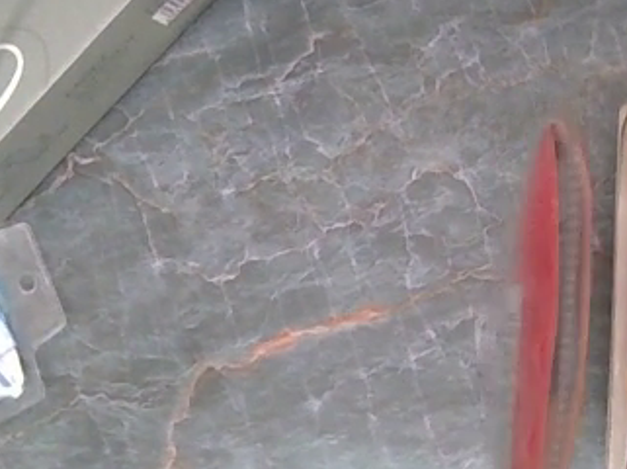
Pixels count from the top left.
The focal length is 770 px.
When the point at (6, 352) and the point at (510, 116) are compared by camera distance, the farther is the point at (6, 352).
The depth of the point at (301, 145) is 27.3cm.
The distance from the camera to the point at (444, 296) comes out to 25.2cm.
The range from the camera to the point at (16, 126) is 27.8cm.
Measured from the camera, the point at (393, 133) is 26.0cm away.
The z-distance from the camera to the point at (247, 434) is 28.0cm.
